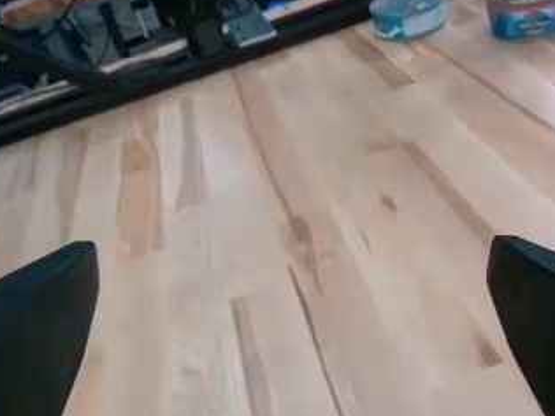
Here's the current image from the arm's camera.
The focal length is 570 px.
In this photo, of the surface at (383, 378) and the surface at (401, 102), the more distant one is the surface at (401, 102).
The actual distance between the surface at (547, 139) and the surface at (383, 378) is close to 23.7 centimetres.
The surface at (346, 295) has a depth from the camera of 36.2 centimetres.
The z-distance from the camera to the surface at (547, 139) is 43.3 centimetres.
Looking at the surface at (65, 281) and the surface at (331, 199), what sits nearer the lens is the surface at (65, 281).
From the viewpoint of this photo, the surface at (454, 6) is 68.6 centimetres away.
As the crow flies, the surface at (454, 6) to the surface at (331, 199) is 37.7 centimetres.
